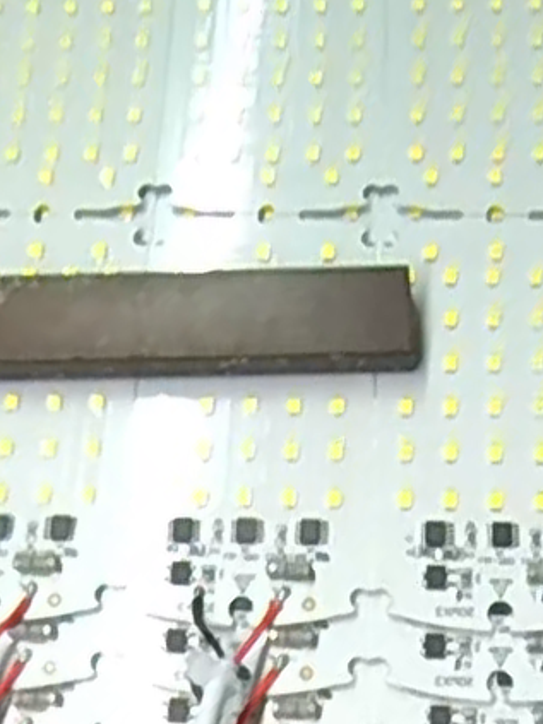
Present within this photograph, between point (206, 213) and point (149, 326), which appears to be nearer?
point (149, 326)

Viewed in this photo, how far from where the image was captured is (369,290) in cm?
22.6

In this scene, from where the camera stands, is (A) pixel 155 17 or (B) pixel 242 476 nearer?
(B) pixel 242 476

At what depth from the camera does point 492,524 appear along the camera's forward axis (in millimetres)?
213

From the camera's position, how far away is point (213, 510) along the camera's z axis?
220mm

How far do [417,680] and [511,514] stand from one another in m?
0.037

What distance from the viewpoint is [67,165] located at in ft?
0.848

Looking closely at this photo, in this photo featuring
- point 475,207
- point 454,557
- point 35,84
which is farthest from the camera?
point 35,84

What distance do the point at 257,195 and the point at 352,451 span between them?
0.064m

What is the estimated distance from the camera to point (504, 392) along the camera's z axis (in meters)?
0.224

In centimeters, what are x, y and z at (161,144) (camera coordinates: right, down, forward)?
(-2.4, -4.8, 25.8)

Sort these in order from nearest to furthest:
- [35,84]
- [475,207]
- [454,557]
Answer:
[454,557] < [475,207] < [35,84]

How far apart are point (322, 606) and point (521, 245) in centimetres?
8.9

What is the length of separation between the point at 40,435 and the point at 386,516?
0.073 meters

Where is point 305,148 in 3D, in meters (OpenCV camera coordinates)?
(0.008, -0.047, 0.253)

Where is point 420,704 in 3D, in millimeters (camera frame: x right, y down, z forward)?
(28, 65, 204)

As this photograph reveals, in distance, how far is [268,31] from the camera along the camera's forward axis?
266 millimetres

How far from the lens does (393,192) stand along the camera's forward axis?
247 mm

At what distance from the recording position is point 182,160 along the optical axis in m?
0.256

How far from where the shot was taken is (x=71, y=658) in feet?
0.701

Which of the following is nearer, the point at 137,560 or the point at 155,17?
the point at 137,560

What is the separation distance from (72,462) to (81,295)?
3.4 cm

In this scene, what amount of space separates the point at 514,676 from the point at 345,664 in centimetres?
3.2
